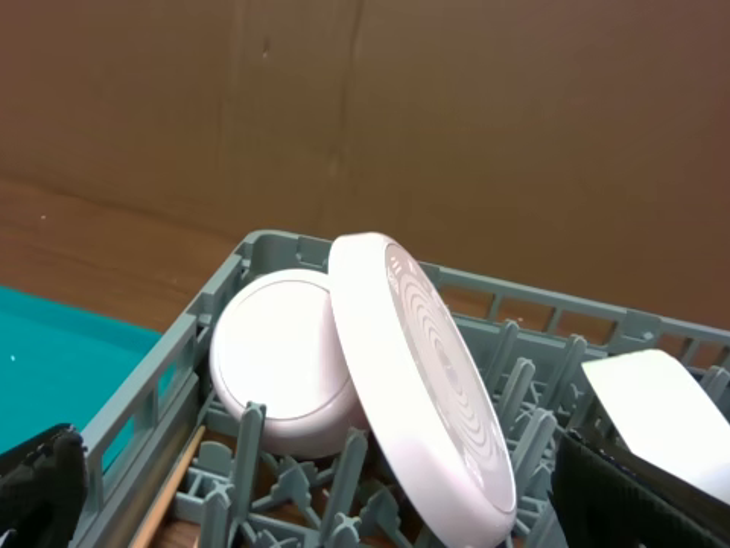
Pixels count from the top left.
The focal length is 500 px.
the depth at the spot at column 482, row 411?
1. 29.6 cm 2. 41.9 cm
1
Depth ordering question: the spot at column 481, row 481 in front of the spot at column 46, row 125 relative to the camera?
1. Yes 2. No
1
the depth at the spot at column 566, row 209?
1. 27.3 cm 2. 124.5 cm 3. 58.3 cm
3
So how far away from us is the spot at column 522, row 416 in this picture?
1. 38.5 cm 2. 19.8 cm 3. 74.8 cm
1
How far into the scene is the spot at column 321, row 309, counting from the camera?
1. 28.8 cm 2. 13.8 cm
1
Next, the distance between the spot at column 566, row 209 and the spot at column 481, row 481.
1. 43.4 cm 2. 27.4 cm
1
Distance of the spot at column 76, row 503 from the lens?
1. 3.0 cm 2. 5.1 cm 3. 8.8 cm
3
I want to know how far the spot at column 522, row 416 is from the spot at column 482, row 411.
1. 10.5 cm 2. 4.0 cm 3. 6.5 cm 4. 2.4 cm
1
